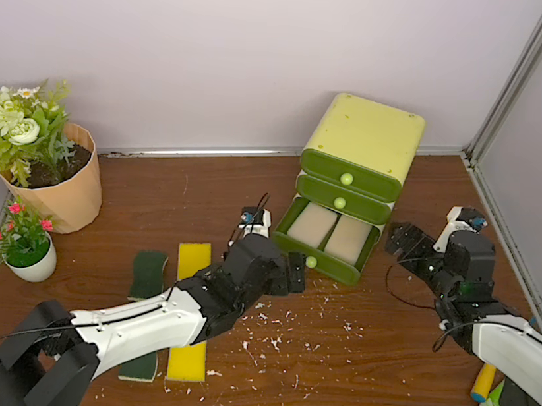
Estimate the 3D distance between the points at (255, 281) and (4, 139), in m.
0.52
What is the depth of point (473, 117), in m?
1.17
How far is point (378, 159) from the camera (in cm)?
91.9
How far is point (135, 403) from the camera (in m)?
0.85
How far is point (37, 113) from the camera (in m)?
0.87
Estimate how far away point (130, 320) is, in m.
0.54
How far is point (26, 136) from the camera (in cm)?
84.3
